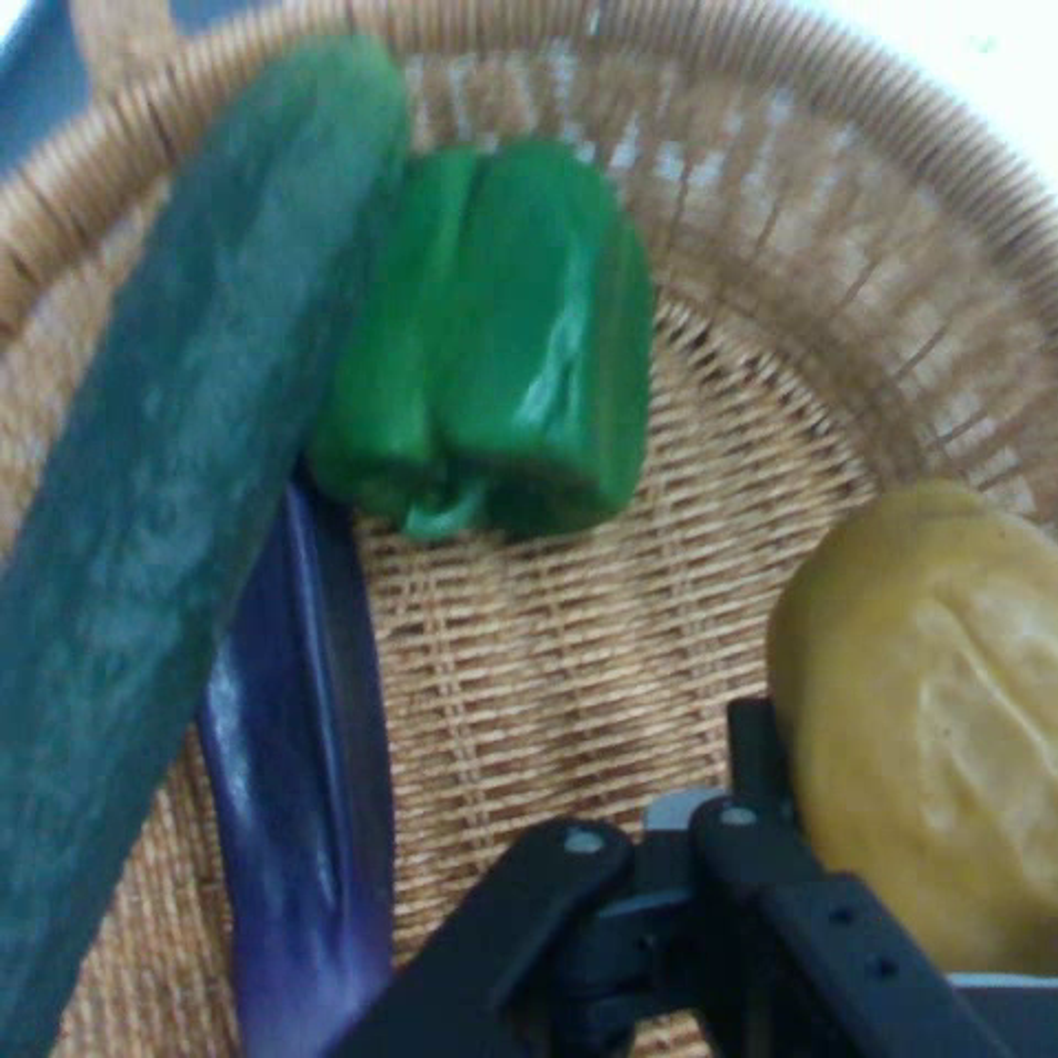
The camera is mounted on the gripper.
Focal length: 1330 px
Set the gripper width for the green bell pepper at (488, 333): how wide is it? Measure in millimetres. Probably around 69 millimetres.
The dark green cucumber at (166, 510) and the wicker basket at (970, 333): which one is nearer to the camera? The dark green cucumber.
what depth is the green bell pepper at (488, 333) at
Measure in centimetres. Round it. Estimated at 27 centimetres.
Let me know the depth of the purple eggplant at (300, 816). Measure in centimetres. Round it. It's about 28 centimetres away.
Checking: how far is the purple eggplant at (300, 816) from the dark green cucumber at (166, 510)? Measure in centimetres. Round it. It comes to 8 centimetres.
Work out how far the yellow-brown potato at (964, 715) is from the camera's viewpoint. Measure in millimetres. Its depth is about 145 millimetres.
